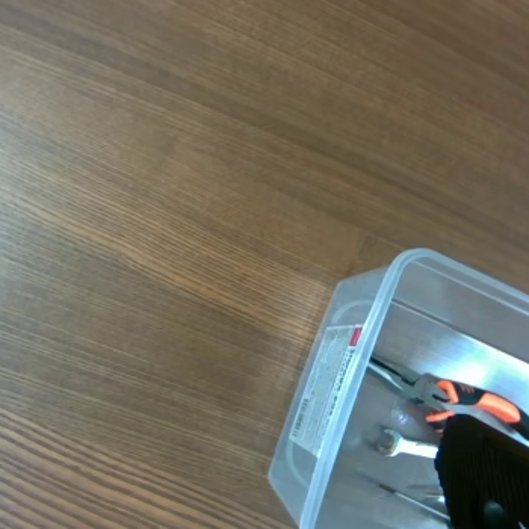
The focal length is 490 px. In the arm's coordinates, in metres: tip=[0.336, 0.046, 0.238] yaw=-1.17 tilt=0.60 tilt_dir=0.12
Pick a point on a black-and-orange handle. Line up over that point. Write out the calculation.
Black-and-orange handle: at (467, 396)
Going straight down, the gripper lands at: (142, 356)
Offset right in the image ≈ 0.242 m
Offset up in the image ≈ -0.031 m
Image right, in the arm's axes = (cos(yaw), sin(yaw)) = (cos(-1.17), sin(-1.17)) = (0.390, -0.921)
Image up, in the arm's axes = (-sin(yaw), cos(yaw)) = (0.921, 0.390)
Move = offset right × image right + offset up × image up = 0.242 × (0.390, -0.921) + (-0.031) × (0.921, 0.390) = (0.066, -0.235) m
Goal = tip + move = (0.336, 0.046) + (0.066, -0.235) = (0.402, -0.189) m
Distance to move = √(0.066² + (-0.235)²) = 0.244 m
Lined up already (within 0.02 m)? 0.244 ≥ 0.02, so no
